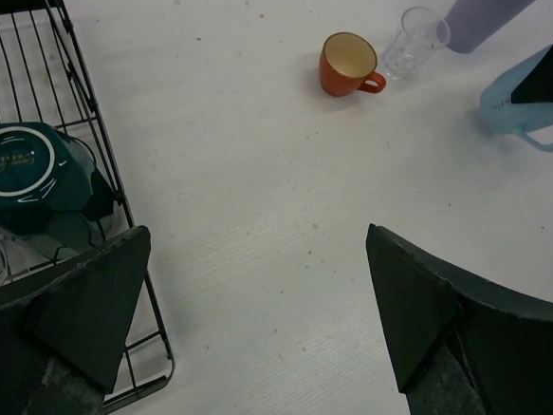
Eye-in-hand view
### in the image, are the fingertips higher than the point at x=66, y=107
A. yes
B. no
B.

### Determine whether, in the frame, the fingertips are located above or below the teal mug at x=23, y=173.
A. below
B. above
A.

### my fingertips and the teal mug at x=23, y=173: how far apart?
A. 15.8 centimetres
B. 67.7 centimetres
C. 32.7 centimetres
A.

